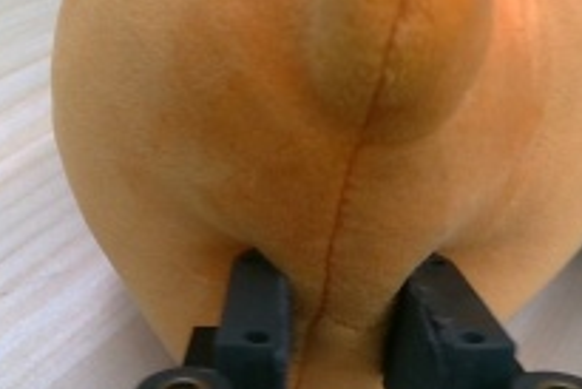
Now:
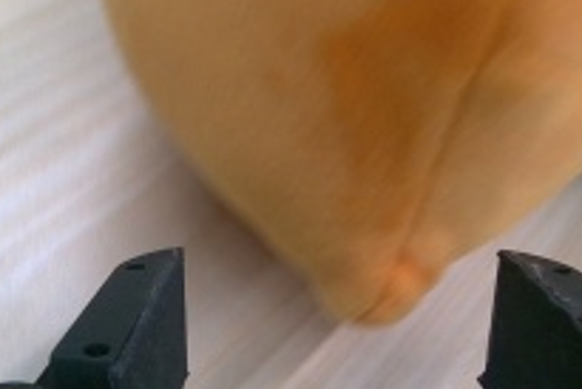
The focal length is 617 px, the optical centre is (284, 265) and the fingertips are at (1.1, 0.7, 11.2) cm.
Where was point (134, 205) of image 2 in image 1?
[122, 336]
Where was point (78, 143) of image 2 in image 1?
[72, 280]
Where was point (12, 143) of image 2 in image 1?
[13, 285]
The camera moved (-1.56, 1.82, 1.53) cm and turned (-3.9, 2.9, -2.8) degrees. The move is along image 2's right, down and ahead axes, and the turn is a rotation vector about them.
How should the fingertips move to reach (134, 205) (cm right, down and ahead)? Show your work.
Same point in image 1: (122, 336)
Lens distortion: small
With the camera's turn undone = (122, 336) rotated by (3.9, -2.9, 2.8) degrees = (87, 286)
Shift in y = 286 - 205 = 81 px
Pixels from centre = 286 - 265 = 21 px
Depth = (focal length * move down - pixels from centre * move ahead) / shift = (617 * 1.82 - 21 * 1.53) / 81 = (1122.94 - 32.13) / 81 = 1090.81 / 81 = 13.5 cm
Right of the camera = (x - centre x) * depth / focal length = (134 - 284) * 13.5 / 617 = -3.3 cm
Down from the camera = (y - centre y) * depth / focal length = (205 - 265) * 13.5 / 617 = -1.3 cm
From the fingertips = (right, down, depth) - fingertips = (-3.3, -1.3, 13.5) - (1.1, 0.7, 11.2) = (-4.4, -2.0, 2.3) cm
Would the fingertips close on that exact spot? no
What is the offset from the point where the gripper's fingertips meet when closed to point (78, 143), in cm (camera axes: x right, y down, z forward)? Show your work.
Same point in image 1: (72, 280)
Lens distortion: small
With the camera's turn undone = (72, 280) rotated by (3.9, -2.9, 2.8) degrees = (37, 227)
Shift in y = 227 - 143 = 84 px
Pixels from centre = 227 - 265 = -38 px
Depth = (focal length * move down - pixels from centre * move ahead) / shift = (617 * 1.82 - (-38) * 1.53) / 84 = (1122.94 - (-58.14)) / 84 = 1181.08 / 84 = 14.1 cm
Right of the camera = (x - centre x) * depth / focal length = (78 - 284) * 14.1 / 617 = -4.7 cm
Down from the camera = (y - centre y) * depth / focal length = (143 - 265) * 14.1 / 617 = -2.8 cm
From the fingertips = (right, down, depth) - fingertips = (-4.7, -2.8, 14.1) - (1.1, 0.7, 11.2) = (-5.8, -3.5, 2.9) cm
Would the fingertips close on that exact spot? no
